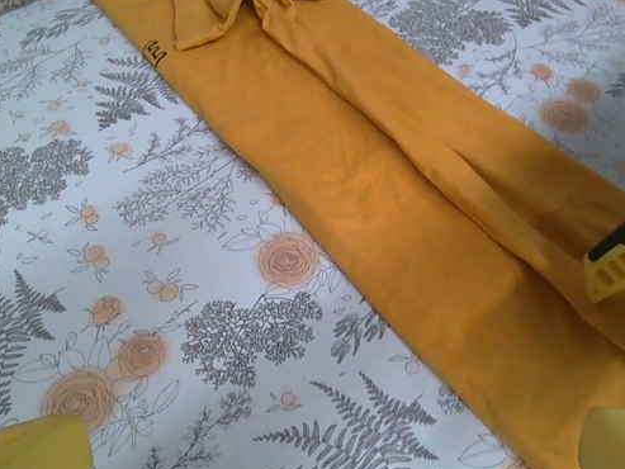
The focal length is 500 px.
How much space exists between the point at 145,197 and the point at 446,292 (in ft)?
0.713

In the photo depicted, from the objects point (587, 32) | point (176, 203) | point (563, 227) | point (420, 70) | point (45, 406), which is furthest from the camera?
point (587, 32)

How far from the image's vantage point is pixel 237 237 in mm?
334

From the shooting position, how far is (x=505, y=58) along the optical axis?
17.41 inches

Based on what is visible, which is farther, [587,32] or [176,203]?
[587,32]

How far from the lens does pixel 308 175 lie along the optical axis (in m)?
0.355

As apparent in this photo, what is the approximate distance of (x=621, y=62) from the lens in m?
0.439

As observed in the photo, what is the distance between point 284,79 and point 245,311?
207 millimetres

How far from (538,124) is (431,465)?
0.919 ft

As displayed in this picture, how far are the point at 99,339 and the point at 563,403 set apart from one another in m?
0.267

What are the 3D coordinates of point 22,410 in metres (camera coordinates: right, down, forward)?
(-0.160, 0.097, 0.270)

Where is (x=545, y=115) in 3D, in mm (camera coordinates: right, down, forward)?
(191, -97, 400)

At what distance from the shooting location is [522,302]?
294 millimetres

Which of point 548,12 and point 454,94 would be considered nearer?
point 454,94

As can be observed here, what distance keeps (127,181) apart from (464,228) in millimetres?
241

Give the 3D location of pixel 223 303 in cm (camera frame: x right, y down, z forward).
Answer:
(-5.5, 4.3, 30.6)

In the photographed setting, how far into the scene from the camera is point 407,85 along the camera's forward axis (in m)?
0.411

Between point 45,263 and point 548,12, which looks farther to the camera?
point 548,12

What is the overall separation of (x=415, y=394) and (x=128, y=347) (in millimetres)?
168

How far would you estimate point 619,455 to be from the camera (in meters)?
0.080

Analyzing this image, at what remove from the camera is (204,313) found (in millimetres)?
302

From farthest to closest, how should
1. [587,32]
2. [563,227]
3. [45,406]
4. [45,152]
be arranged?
[587,32], [45,152], [563,227], [45,406]

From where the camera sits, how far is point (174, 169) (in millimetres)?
369
